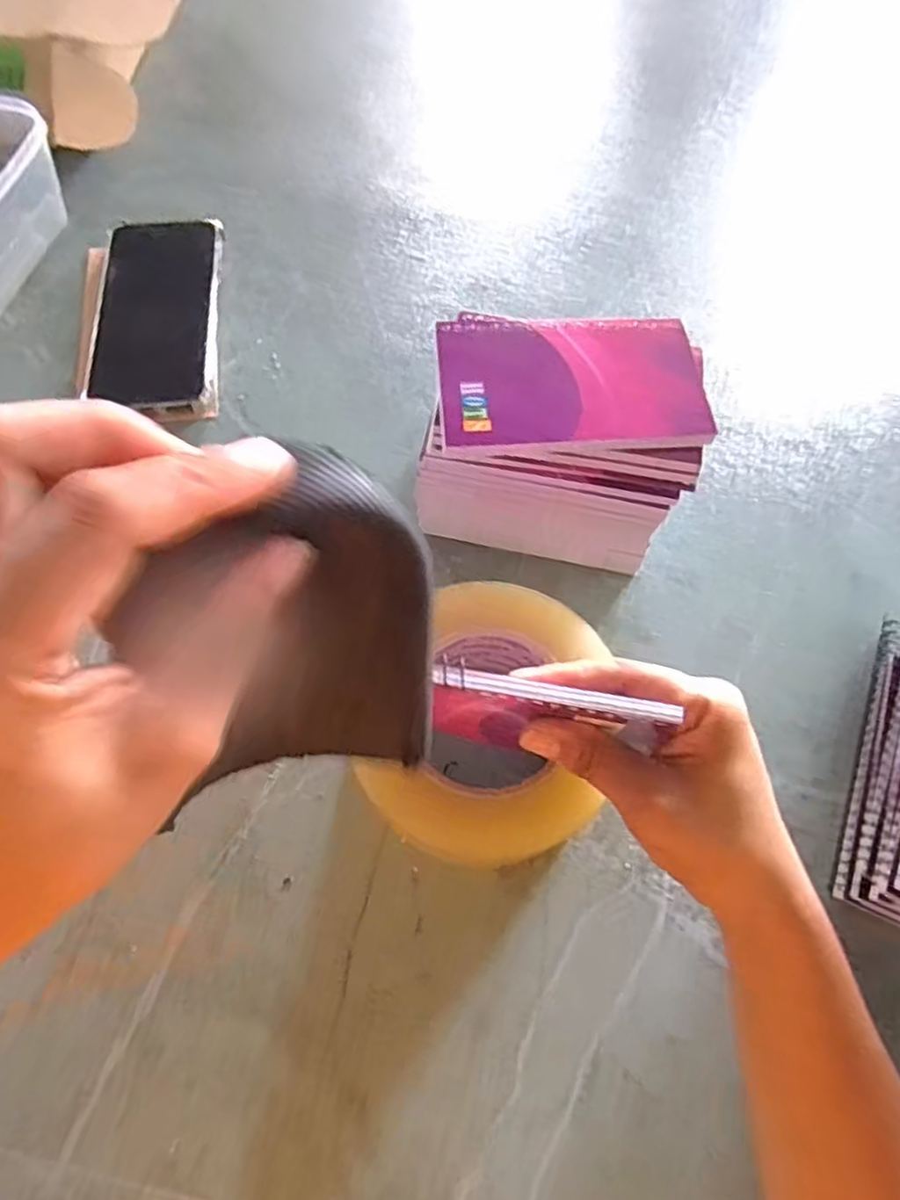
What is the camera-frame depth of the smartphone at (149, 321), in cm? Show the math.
Edges: (153, 222), (155, 420)
Physical span parallel to the image plane ~ 13.4 cm
Apparent span = sqrt((155 - 153)**2 + (420 - 222)**2) = 198 px
Focal length ~ 700 px
Distance = focal length * physical span / apparent span = 700 * 13.4 / 198 = 47.4 cm
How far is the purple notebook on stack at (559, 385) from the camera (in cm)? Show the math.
Edges: (439, 386), (703, 376)
Physical span parallel to the image plane ~ 13.2 cm
Apparent span = sqrt((703 - 439)**2 + (386 - 376)**2) = 264 px
Distance = focal length * physical span / apparent span = 700 * 13.2 / 264 = 35.0 cm
